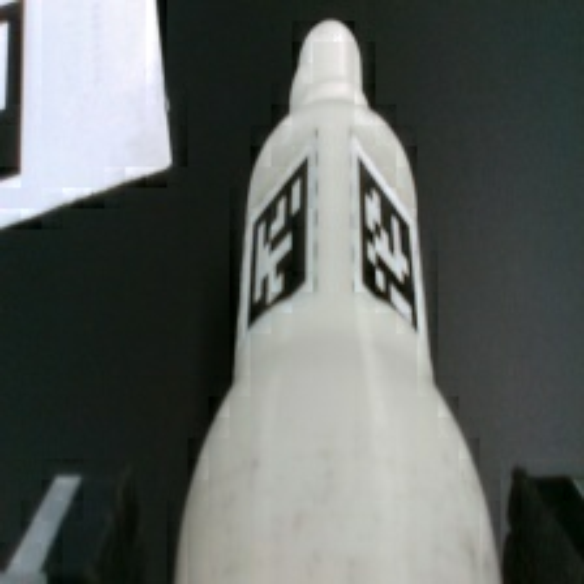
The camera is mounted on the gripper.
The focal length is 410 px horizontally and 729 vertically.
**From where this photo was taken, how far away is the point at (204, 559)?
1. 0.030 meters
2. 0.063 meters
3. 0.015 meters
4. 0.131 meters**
2. 0.063 meters

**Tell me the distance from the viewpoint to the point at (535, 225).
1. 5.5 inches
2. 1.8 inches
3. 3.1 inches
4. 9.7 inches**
1. 5.5 inches

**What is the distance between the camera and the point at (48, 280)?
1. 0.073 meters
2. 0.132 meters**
2. 0.132 meters

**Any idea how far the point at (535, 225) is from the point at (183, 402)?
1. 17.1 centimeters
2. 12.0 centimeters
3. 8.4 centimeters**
2. 12.0 centimeters

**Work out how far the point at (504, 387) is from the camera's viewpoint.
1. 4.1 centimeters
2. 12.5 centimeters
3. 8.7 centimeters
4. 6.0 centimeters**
2. 12.5 centimeters

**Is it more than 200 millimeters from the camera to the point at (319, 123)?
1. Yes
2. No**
2. No

